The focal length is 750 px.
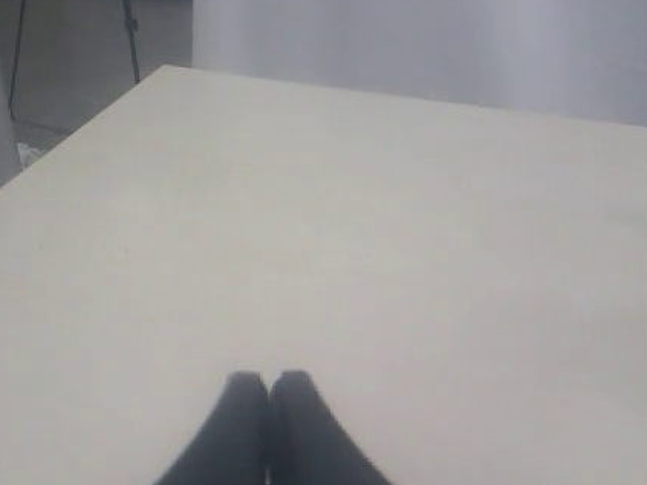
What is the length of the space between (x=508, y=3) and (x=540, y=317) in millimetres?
530

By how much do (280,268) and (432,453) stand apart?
0.157m

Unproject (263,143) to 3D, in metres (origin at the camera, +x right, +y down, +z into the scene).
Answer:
(-0.048, -0.080, 0.601)

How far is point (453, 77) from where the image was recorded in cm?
90.0

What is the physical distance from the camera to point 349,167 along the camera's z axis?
1.872ft

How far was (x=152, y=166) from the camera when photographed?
0.563m

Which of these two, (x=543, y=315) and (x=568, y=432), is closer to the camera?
(x=568, y=432)

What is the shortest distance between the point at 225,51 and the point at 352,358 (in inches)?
24.70

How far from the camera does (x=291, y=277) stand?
17.75 inches

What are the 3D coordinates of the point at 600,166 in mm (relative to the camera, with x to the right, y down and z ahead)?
(206, -57, 582)

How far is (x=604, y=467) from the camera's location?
343mm

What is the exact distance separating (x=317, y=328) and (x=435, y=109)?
1.050ft

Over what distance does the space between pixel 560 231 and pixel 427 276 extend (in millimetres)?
105

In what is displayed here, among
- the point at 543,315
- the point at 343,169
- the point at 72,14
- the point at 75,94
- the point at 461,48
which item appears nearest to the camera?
the point at 543,315

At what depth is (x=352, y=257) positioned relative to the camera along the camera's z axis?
469 millimetres

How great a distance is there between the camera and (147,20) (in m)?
2.978

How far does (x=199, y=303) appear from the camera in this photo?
0.427 meters

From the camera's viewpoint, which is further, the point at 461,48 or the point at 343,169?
the point at 461,48

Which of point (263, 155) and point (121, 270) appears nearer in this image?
point (121, 270)

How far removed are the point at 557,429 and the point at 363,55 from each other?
645mm

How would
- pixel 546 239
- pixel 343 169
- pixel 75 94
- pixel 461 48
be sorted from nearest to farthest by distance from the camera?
1. pixel 546 239
2. pixel 343 169
3. pixel 461 48
4. pixel 75 94

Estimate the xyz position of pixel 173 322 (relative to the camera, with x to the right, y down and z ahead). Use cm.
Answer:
(-8.3, 4.4, 41.2)

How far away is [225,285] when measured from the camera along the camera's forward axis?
0.442 metres
